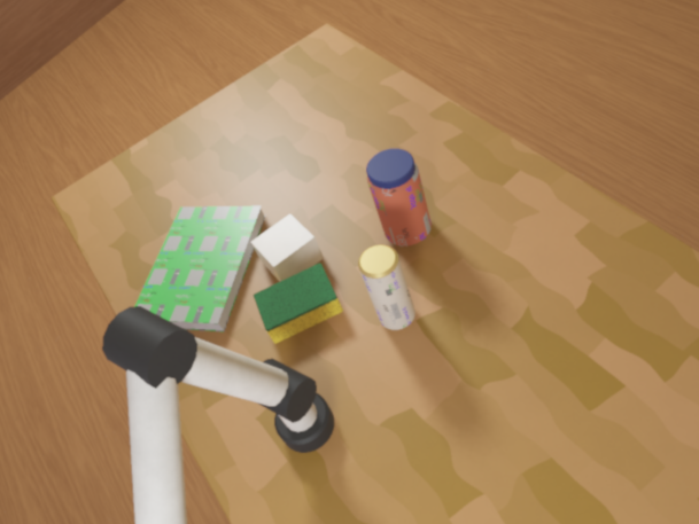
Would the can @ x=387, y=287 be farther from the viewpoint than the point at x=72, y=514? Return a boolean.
False
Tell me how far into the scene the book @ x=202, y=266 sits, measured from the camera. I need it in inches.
About 42.1 inches.
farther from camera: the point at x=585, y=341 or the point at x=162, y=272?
The point at x=162, y=272.
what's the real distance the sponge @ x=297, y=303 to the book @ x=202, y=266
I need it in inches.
About 8.1 inches.
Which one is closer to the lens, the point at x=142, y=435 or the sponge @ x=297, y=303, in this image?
The point at x=142, y=435.
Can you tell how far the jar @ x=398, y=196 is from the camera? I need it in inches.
About 36.6 inches.
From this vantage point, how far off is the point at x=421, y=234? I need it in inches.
About 39.6 inches.
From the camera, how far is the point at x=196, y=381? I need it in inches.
About 25.0 inches.
